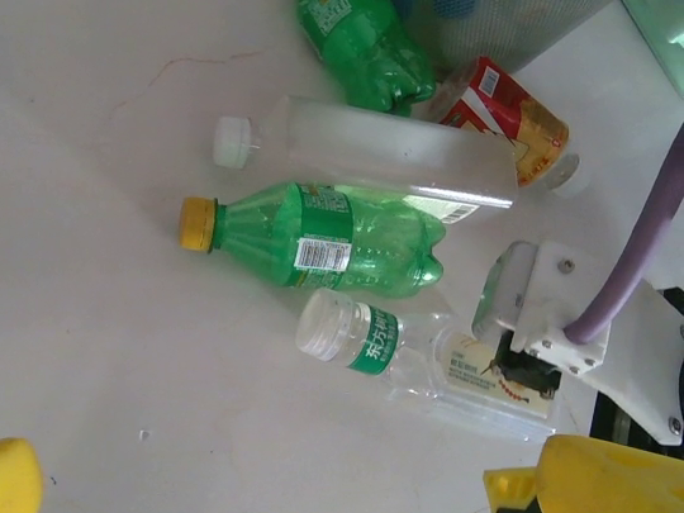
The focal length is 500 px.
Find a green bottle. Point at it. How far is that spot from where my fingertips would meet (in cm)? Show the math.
Where the fingertips would meet: pixel (287, 463), depth ≈ 9.4 cm
Green bottle: pixel (350, 22), depth ≈ 33.8 cm
Forward = object depth − fingertip depth = 33.8 − 9.4 = 24.4 cm
Right of the fingertips ≈ 4.7 cm
Down from the fingertips ≈ -21.0 cm
Total distance = √(forward² + right² + down²) = √(24.4² + 4.7² + (-21.0)²) = 32.5 cm
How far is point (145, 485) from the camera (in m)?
0.268
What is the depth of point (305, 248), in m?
0.273
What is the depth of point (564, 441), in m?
0.086
